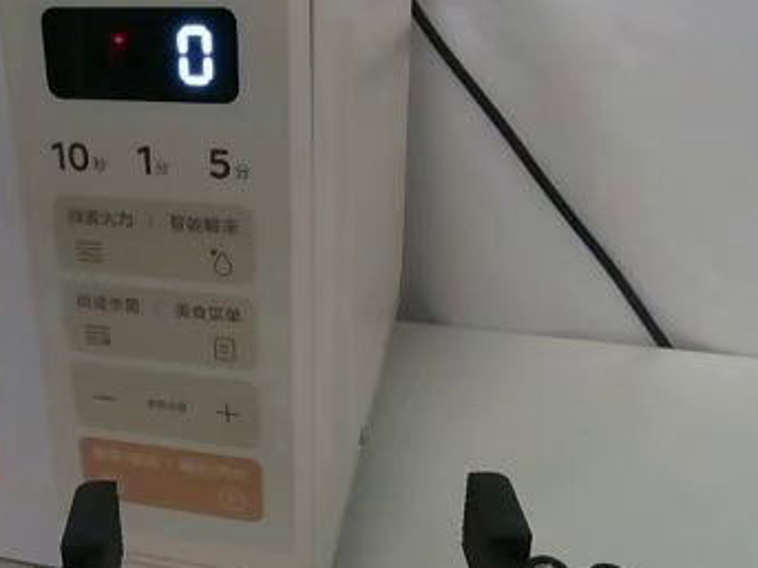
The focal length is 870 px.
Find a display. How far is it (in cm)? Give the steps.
Position in the image: (107, 54)
Edges: (139, 101), (141, 10)
Apparent size = √((141 - 139)² + (101 - 10)²) = 91 px
True size ≈ 2.3 cm
Distance from the camera = focal length × true size / apparent size = 870 × 2.3 / 91 = 22.0 cm
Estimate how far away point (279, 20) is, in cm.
21.1
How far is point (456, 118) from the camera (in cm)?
50.6
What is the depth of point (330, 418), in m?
0.288
